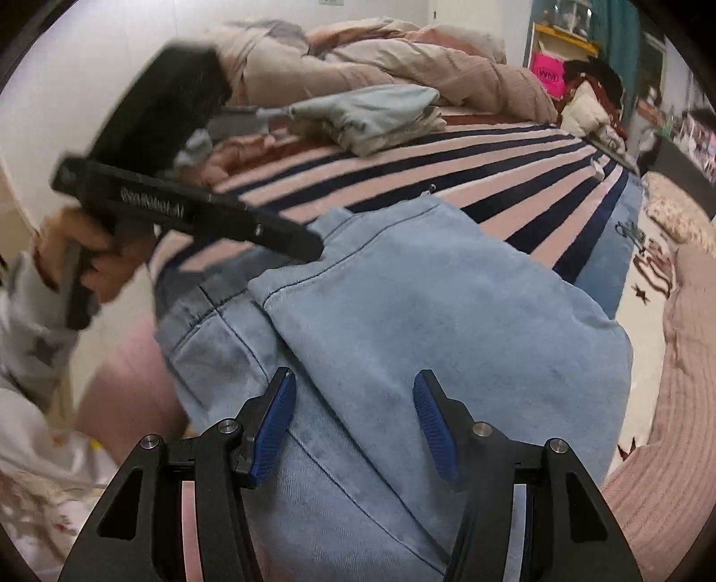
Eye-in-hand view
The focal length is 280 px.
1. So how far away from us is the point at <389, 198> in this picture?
It's about 0.308 m away.
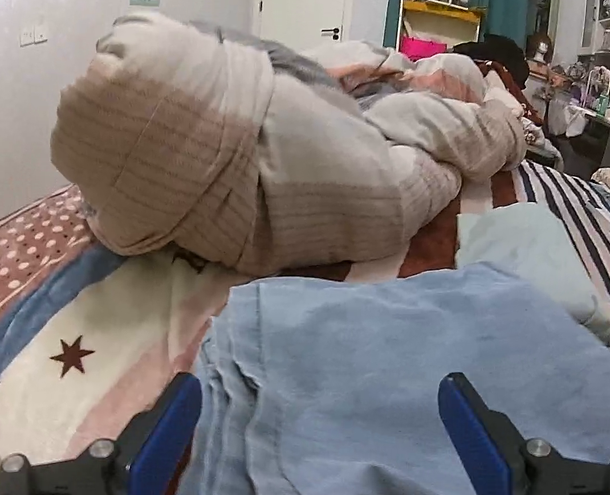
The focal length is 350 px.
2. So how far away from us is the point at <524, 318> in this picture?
It's about 0.190 m away.
